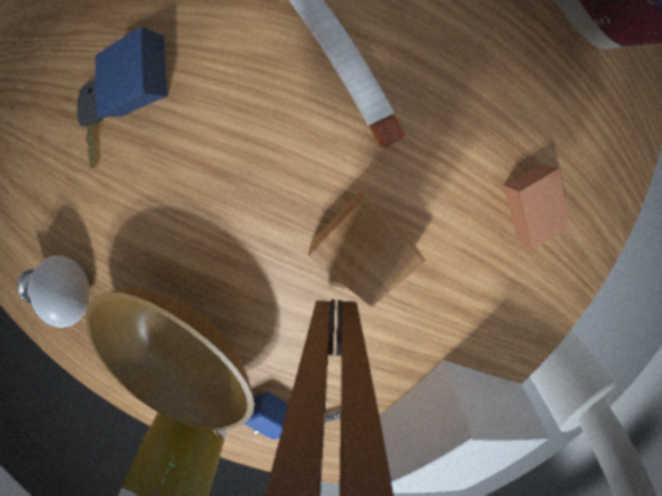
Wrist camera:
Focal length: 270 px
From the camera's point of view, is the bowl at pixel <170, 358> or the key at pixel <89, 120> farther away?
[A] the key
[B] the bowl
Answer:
[B] the bowl
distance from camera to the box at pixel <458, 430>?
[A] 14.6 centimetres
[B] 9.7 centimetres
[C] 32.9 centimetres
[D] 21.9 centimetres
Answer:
[B] 9.7 centimetres
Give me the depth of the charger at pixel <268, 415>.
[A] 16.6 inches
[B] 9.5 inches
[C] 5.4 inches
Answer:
[C] 5.4 inches
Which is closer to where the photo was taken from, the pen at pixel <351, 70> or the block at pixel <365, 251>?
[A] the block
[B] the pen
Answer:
[B] the pen
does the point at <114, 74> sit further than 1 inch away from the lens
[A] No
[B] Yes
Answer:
[B] Yes
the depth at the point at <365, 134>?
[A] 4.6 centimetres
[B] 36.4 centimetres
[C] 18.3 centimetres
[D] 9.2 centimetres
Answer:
[D] 9.2 centimetres
